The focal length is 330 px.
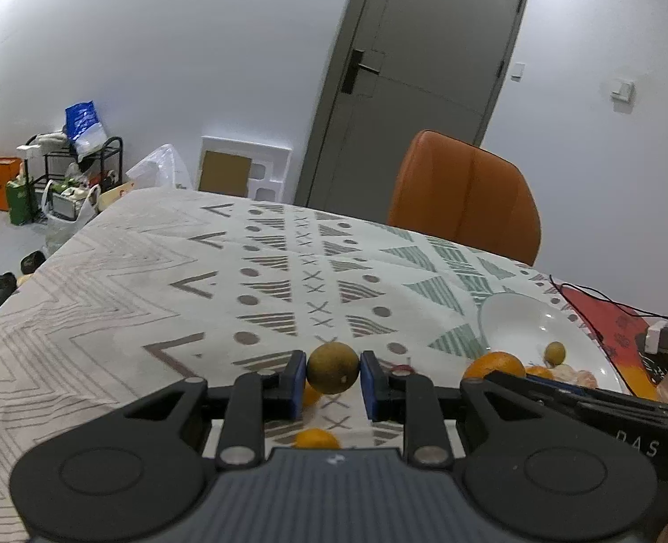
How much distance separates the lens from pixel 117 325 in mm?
209

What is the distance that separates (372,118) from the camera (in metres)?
1.512

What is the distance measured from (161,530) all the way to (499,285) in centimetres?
48.4

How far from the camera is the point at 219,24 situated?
1.178 m

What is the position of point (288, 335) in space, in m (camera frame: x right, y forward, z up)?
(-0.036, 0.254, -0.050)

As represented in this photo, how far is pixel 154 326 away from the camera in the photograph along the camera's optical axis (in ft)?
0.723

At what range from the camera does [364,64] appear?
4.466 feet

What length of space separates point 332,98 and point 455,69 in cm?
66.3

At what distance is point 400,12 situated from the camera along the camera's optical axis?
1.213 meters

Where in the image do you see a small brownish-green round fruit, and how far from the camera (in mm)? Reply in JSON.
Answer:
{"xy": [333, 368], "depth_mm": 132}

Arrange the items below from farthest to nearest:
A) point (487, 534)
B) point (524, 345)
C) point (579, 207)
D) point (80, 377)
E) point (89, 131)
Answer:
1. point (89, 131)
2. point (579, 207)
3. point (524, 345)
4. point (80, 377)
5. point (487, 534)

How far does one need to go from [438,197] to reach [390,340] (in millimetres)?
537

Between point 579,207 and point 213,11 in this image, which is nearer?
point 579,207

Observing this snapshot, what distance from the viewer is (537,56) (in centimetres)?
111.1

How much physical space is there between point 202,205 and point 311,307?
232mm

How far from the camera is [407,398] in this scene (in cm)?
8.6

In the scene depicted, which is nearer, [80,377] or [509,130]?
[80,377]

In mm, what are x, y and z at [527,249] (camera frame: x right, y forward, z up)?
(518, 778, 63)

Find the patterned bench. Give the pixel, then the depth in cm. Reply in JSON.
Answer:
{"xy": [161, 295], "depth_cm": 25.3}
